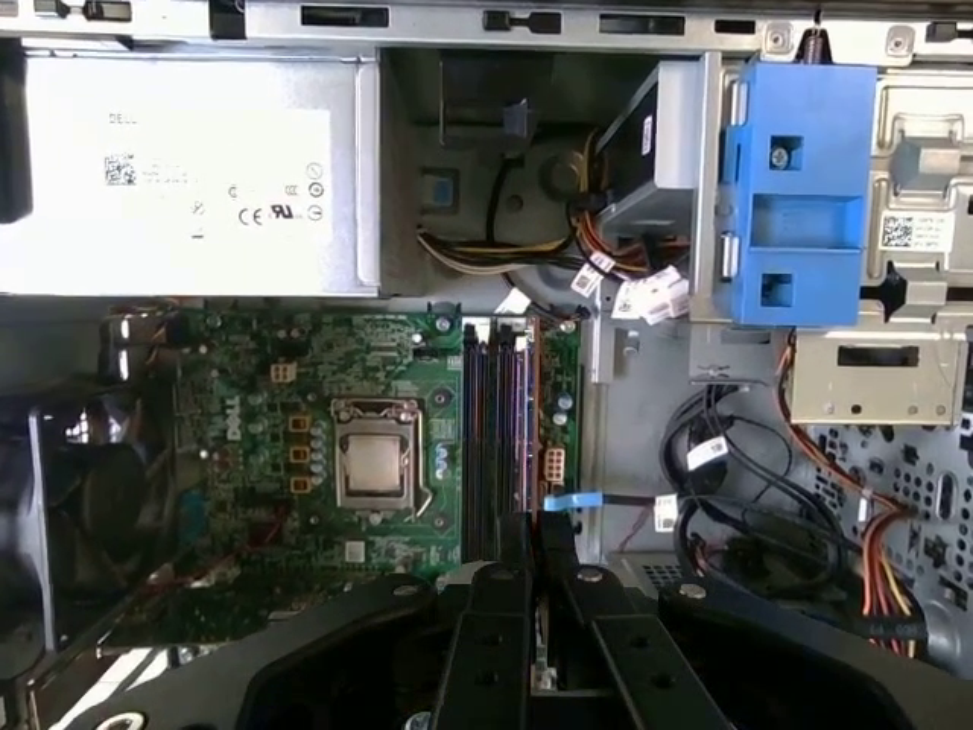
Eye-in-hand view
I'd like to know the width of the blue drive bracket.
A) 46 millimetres
B) 135 millimetres
C) 79 millimetres
D) 27 millimetres
=> A
distance camera the processor socket
A) 167 millimetres
B) 352 millimetres
=> B
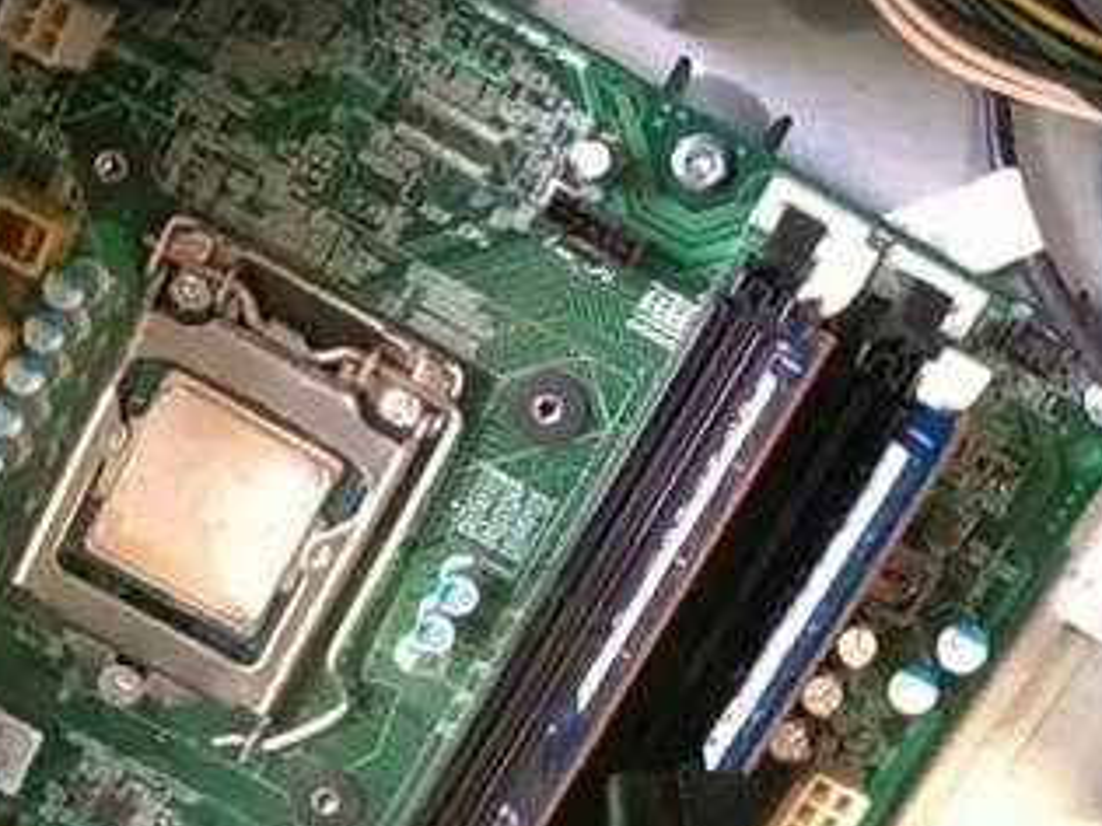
I'd like to know the width of the bare processor.
A) 139 millimetres
B) 32 millimetres
C) 67 millimetres
=> B
distance camera the bare processor
A) 693 millimetres
B) 384 millimetres
C) 213 millimetres
D) 118 millimetres
=> C
